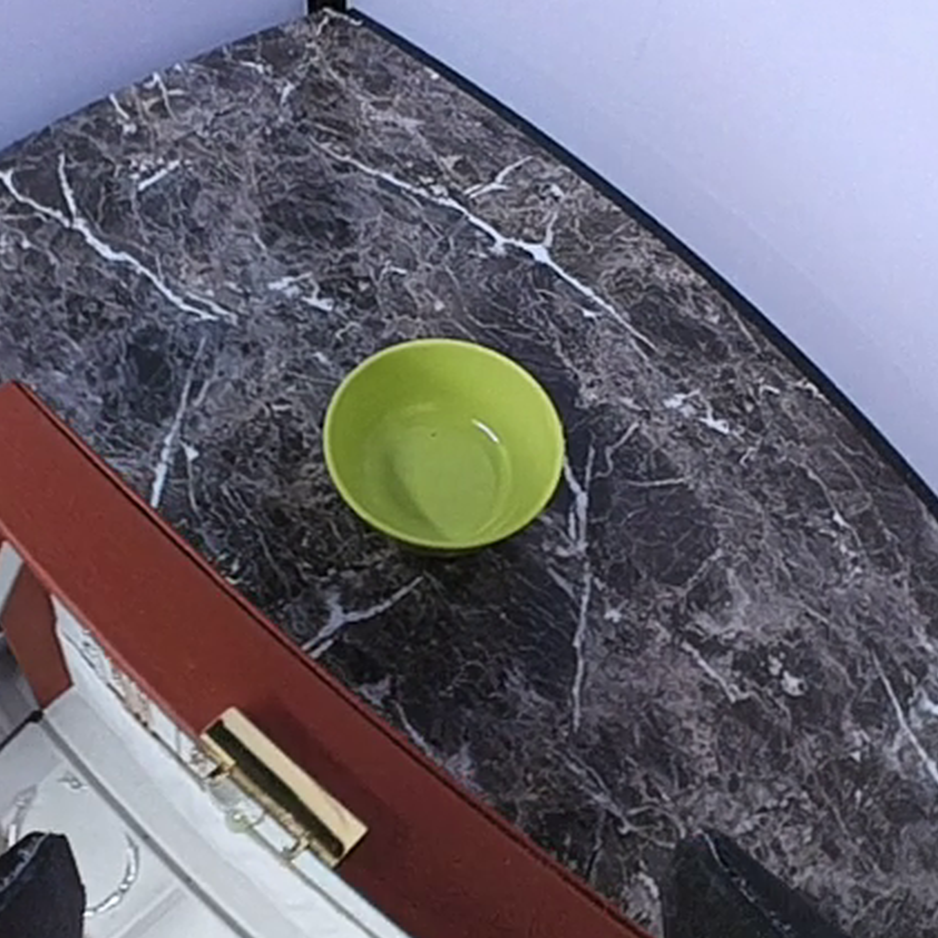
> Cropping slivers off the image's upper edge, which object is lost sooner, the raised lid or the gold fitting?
the raised lid
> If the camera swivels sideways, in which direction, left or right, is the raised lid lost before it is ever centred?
right
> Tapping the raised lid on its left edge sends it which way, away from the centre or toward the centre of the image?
toward the centre
